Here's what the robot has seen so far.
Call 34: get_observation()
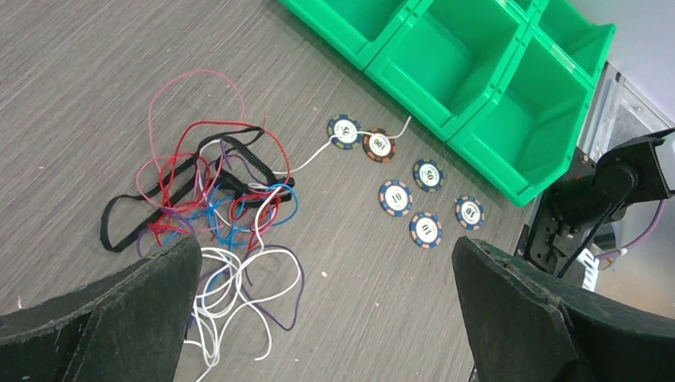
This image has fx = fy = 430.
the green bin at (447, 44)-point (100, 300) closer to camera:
Point (100, 300)
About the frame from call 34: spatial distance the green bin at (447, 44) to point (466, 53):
3.0 cm
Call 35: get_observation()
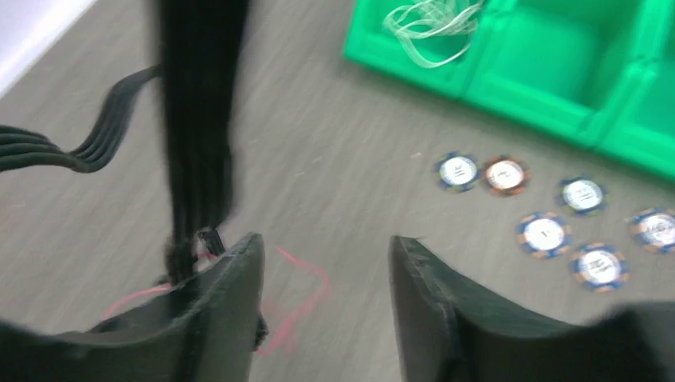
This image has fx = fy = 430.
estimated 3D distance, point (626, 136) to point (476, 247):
15.6 cm
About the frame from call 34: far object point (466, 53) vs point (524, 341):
Point (466, 53)
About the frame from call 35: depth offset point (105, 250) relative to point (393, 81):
-7.1 cm
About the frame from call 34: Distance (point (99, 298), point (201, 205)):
30.2 cm
